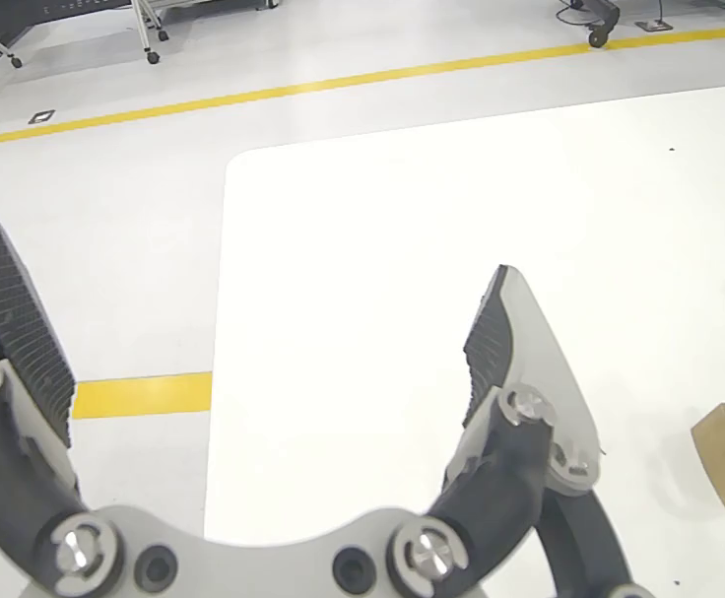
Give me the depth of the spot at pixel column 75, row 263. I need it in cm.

roughly 142.3 cm

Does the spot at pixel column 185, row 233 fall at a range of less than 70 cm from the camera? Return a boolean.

false

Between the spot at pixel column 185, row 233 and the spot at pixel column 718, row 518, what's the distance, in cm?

roughly 147.6 cm

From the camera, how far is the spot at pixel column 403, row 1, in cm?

roughly 264.5 cm

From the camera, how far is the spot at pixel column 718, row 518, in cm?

roughly 27.7 cm

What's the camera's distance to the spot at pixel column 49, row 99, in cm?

roughly 218.5 cm

